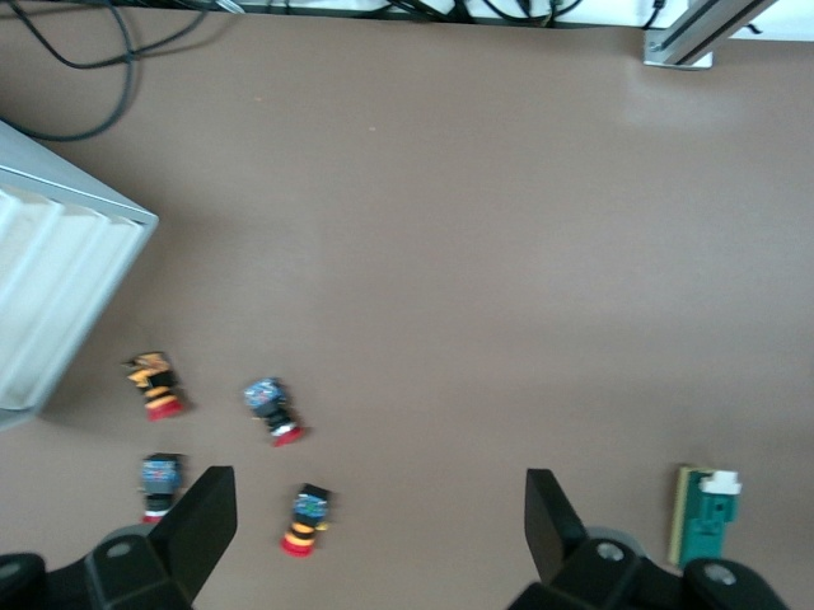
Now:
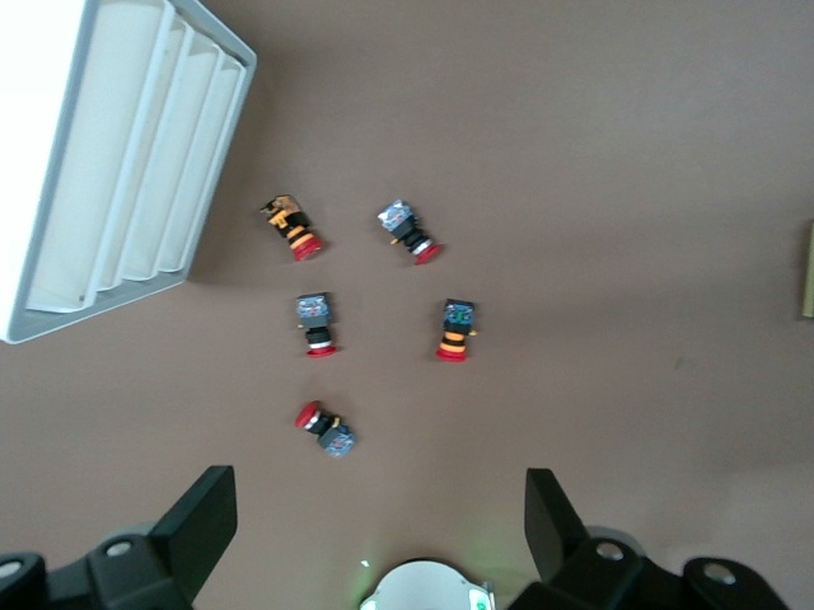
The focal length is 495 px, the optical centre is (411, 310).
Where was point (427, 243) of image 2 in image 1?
[291, 426]
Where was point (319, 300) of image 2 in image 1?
[168, 465]
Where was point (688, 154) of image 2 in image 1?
[565, 380]
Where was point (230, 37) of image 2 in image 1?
[119, 206]
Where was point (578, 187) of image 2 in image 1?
[453, 393]
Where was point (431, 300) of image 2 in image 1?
[287, 482]
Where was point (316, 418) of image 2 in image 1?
hidden
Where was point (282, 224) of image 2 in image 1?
[143, 383]
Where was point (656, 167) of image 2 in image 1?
[533, 387]
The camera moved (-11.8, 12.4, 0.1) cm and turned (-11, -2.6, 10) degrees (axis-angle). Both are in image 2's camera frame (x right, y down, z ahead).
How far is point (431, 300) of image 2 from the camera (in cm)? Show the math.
Match in image 1: (287, 482)
Lens distortion: small
With the camera's turn undone = (287, 482) rotated by (11, 2.6, -10) degrees = (338, 396)
Shift in y = 396 − 300 = 96 px
Pixels from centre = 396 − 310 = 86 px
Depth = (focal length × move down − pixels from centre × move ahead) / shift = (495 × 12.4 − 86 × 0.1) / 96 = (6138 − 8.6) / 96 = 6129.4 / 96 = 63.8 cm
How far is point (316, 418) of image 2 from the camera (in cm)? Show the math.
Match in image 1: hidden, so can't triangulate
Depth ≈ 64.2 cm
